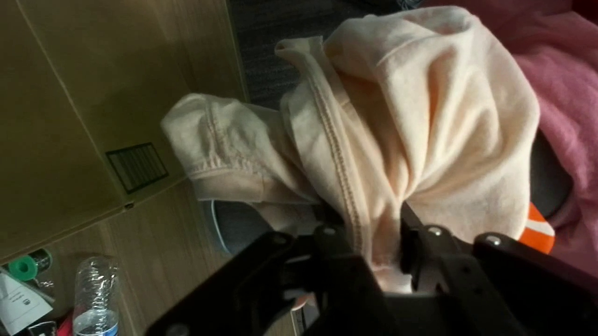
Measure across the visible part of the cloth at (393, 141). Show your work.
Actual size ≈ 13.1 cm
Edges: (257, 208), (525, 78)
Size in the image = √((525 - 257)² + (208 - 78)²) = 298 px
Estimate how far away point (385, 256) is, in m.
0.141
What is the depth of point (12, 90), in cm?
25.7
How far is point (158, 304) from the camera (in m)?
0.595
